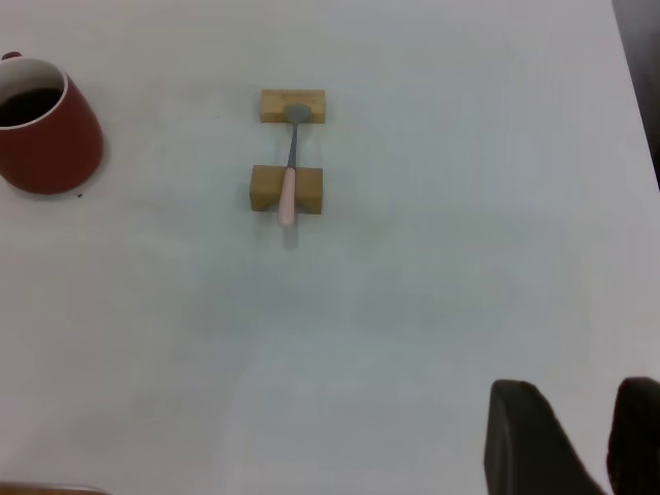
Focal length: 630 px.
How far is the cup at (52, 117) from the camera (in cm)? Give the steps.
Real size ~ 11.0 cm
Edge pixels: (52, 64), (52, 194)
Size in pixels = 194 - 64 = 130 px
Depth = focal length * real size / size in pixels = 630 * 11.0 / 130 = 53.3 cm
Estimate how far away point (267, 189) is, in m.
0.537
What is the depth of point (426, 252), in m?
0.543
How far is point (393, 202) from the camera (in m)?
0.569
